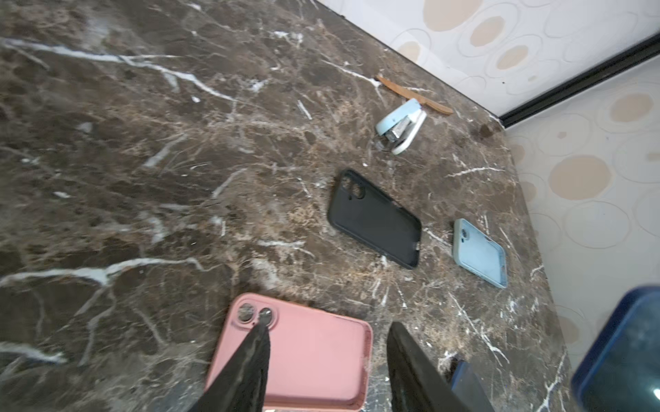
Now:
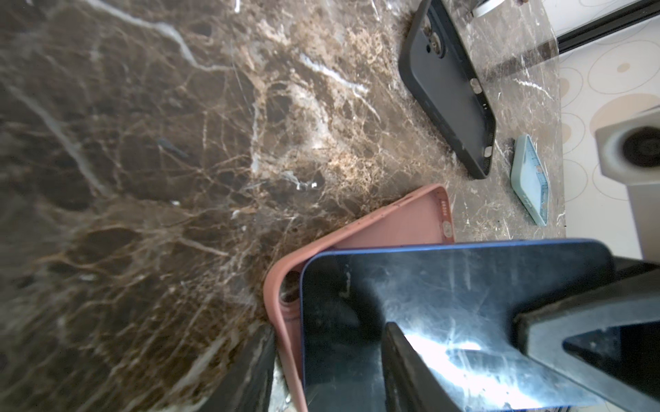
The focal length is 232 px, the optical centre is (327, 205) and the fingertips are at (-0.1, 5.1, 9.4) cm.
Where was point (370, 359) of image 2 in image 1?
out of view
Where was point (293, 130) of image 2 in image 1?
[254, 284]
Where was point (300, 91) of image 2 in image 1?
[258, 260]
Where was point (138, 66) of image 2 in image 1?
[178, 281]
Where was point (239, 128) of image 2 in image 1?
[224, 294]
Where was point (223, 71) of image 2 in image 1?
[216, 268]
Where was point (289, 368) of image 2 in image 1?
out of view
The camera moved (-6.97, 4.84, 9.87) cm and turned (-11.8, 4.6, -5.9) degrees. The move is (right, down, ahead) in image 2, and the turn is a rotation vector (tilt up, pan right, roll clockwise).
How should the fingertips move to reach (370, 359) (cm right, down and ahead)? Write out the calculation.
In image 1: out of view, so can't triangulate
Depth: about 9.9 cm
Right of the camera: about 1.8 cm
Down from the camera: about 6.2 cm
From the fingertips = (right, down, depth) - fingertips = (1.8, 6.2, 9.9) - (-0.1, 5.1, 9.4) = (1.9, 1.1, 0.5) cm
Between the fingers? maybe
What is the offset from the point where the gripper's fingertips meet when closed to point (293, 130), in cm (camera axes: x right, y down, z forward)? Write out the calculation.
In image 1: (254, 284)
Lens distortion: small, but non-square pixels can throw off triangulation
Depth: about 11.0 cm
Right of the camera: about -1.6 cm
Down from the camera: about -3.3 cm
From the fingertips = (right, down, depth) - fingertips = (-1.6, -3.3, 11.0) - (-0.1, 5.1, 9.4) = (-1.5, -8.4, 1.6) cm
Between the fingers? no
